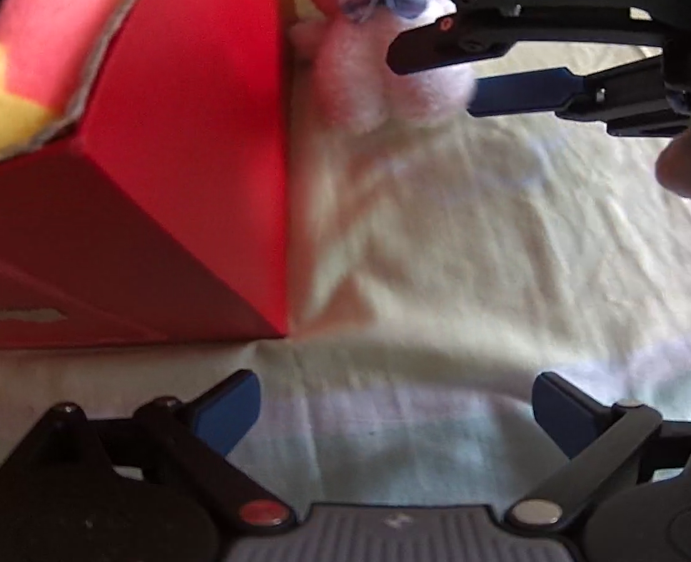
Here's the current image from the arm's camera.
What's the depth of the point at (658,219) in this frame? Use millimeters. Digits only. 170
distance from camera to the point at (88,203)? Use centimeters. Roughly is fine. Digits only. 8
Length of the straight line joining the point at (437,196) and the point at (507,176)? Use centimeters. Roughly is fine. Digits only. 3
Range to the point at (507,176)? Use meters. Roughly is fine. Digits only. 0.19
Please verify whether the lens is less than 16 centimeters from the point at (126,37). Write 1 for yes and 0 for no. 1
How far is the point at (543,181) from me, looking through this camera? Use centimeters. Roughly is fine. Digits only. 18
